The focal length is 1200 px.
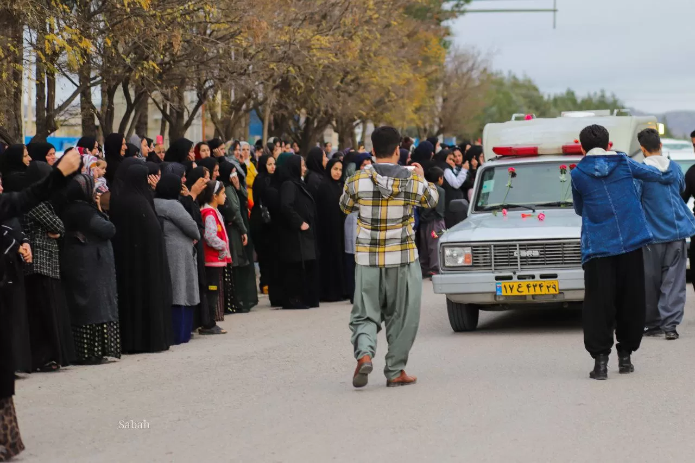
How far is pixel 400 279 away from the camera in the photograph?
878cm

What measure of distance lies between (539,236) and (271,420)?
4.73 m

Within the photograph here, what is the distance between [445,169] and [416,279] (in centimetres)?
1131

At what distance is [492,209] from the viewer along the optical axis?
1311 centimetres

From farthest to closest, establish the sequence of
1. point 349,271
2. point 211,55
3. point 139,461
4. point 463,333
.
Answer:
1. point 211,55
2. point 349,271
3. point 463,333
4. point 139,461

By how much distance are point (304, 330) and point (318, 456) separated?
20.7 ft

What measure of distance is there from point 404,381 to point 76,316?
3204 mm

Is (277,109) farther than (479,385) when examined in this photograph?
Yes

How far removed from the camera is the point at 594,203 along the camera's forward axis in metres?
9.11

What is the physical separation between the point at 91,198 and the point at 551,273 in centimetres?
437

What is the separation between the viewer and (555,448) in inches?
262

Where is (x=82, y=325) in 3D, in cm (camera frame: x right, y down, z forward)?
(-233, 83, 1059)

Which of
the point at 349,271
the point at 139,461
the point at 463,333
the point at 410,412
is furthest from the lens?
the point at 349,271

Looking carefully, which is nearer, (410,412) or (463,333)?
(410,412)

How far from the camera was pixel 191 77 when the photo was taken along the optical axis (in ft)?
66.6

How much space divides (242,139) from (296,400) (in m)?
26.9

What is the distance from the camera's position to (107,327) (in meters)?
10.8

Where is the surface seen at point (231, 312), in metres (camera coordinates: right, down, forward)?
(-1.42, 1.00, 14.75)

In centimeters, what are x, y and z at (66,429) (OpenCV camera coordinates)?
(-178, 126, 764)

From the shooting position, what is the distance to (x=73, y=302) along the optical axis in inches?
414

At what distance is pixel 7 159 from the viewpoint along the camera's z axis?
1049 cm

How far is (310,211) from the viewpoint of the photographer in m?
15.4
